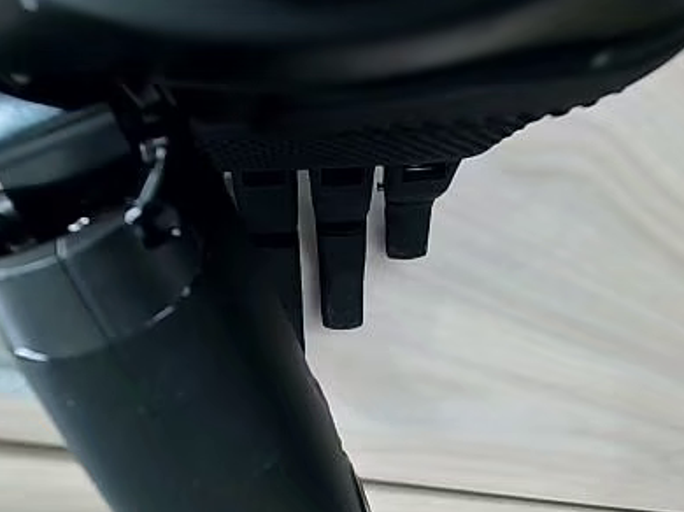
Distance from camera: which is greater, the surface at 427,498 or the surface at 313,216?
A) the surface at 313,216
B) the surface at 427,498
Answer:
B
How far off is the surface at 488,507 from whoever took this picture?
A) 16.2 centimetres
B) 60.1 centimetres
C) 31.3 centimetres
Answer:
C
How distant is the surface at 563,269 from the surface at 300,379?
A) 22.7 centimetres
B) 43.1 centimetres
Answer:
A
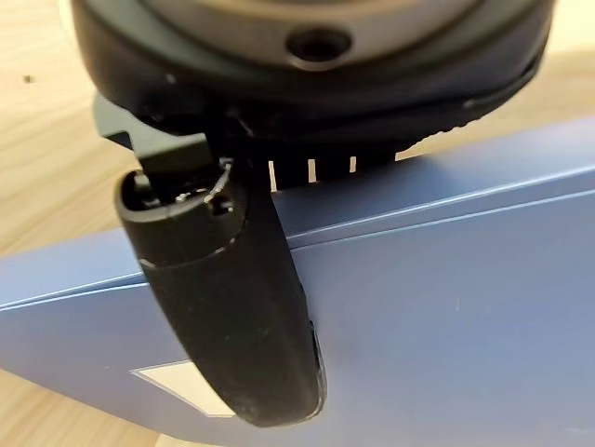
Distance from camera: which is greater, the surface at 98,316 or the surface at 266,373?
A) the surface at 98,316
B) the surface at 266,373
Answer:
A
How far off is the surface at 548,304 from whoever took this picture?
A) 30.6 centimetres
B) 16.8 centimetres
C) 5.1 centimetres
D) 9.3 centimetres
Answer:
D
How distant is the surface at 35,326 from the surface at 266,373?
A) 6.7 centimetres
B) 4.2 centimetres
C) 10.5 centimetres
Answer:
C
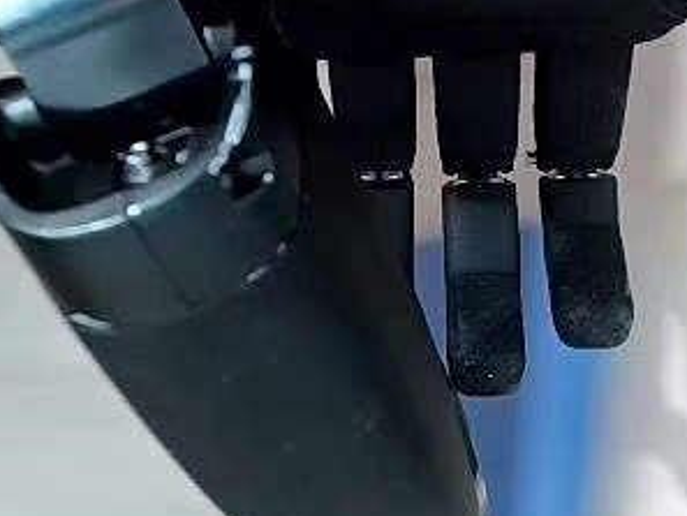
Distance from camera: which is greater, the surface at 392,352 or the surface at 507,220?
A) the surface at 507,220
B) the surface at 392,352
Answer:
A
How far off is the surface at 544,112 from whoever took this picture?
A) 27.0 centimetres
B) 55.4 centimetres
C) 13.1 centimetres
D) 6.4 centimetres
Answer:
C
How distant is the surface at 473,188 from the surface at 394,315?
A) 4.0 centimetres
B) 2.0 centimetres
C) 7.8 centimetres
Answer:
C
